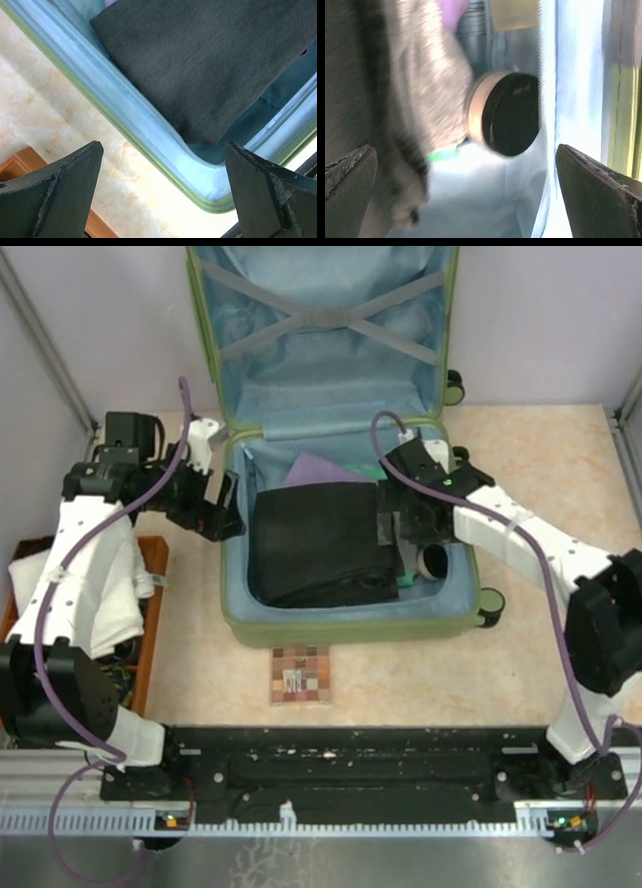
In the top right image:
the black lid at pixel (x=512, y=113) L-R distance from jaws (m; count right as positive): 0.031
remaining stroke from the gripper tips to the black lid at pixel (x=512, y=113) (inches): 2.1
